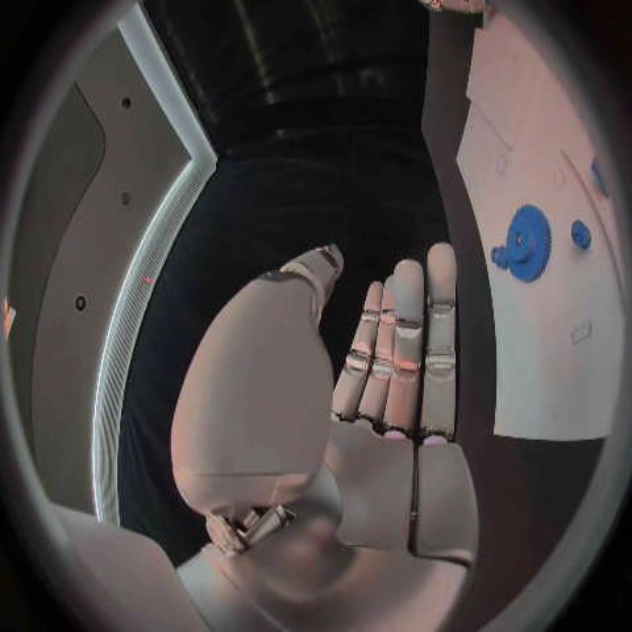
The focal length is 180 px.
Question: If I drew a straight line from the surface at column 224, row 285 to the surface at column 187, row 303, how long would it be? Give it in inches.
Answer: Roughly 9.9 inches.

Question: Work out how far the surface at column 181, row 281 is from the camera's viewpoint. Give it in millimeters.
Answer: The camera is 782 millimeters from the surface at column 181, row 281.

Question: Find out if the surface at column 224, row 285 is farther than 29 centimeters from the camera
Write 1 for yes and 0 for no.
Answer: 1

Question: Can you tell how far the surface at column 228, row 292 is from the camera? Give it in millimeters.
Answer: That's 651 millimeters.

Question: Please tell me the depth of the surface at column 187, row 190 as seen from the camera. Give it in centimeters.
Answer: Roughly 99.1 centimeters.

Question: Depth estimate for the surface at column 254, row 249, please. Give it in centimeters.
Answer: Close to 67.4 centimeters.

